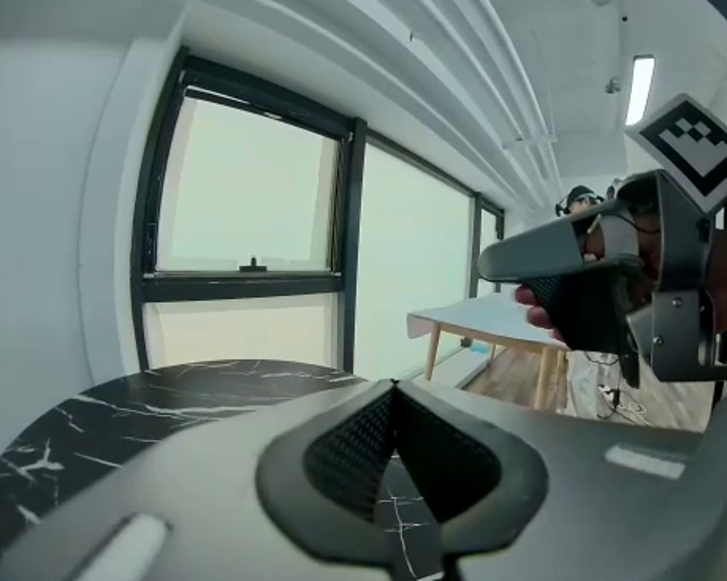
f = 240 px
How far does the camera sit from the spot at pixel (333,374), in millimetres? 645
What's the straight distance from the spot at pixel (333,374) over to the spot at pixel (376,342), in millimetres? 965
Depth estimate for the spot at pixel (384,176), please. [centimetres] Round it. 143
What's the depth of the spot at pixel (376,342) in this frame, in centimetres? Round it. 159
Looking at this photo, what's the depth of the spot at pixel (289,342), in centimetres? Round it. 118
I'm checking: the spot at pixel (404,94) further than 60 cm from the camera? Yes.
